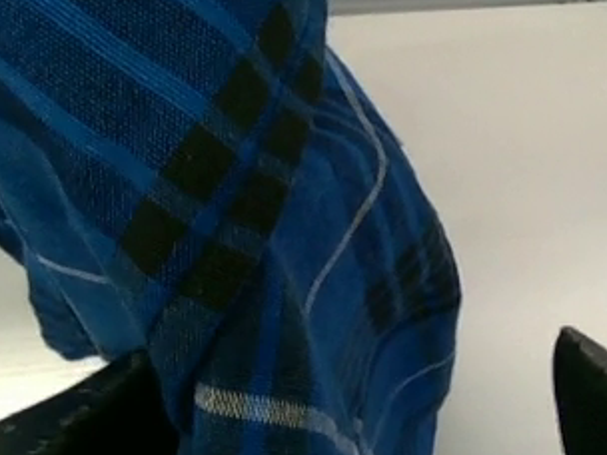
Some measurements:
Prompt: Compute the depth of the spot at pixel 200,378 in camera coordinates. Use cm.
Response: 9.4 centimetres

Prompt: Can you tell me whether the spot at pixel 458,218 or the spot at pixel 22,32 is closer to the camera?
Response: the spot at pixel 22,32

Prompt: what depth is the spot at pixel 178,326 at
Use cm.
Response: 9.2 centimetres

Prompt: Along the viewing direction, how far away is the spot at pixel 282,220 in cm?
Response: 10.3 centimetres

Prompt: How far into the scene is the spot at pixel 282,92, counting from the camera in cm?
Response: 10.1 centimetres

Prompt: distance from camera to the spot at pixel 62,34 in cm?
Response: 8.9 centimetres

